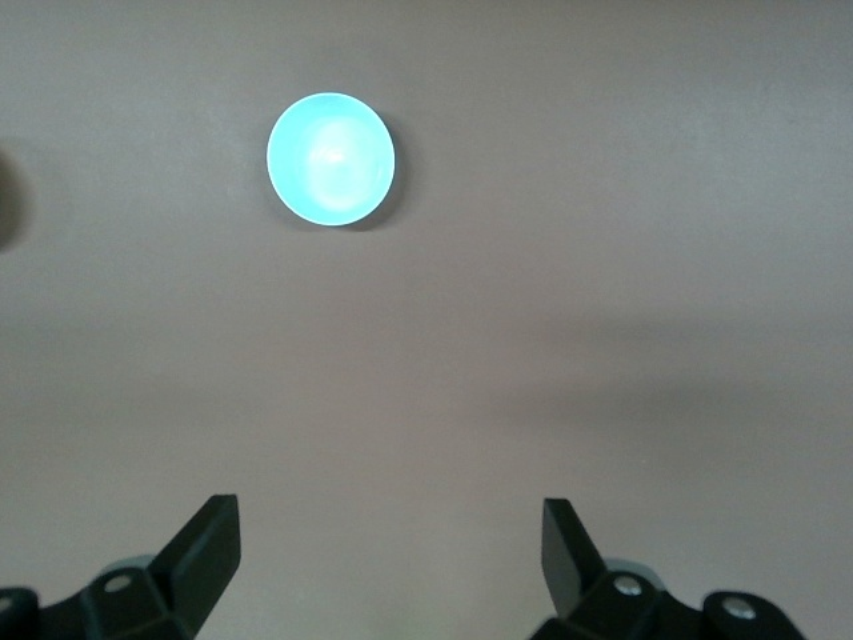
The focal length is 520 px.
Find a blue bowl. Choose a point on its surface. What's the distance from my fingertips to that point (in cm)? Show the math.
Where the fingertips would meet: at (395, 509), depth ≈ 16.4 cm
Blue bowl: at (329, 152), depth ≈ 51.5 cm
Forward = object depth - fingertip depth = 51.5 - 16.4 = 35.1 cm
Right of the fingertips ≈ -8.9 cm
Down from the fingertips ≈ -22.9 cm
Distance = sqrt(forward^2 + right^2 + down^2) = sqrt(35.1^2 + (-8.9)^2 + (-22.9)^2) = 42.8 cm
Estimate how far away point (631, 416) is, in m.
0.565
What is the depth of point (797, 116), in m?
0.505
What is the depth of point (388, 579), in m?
0.607
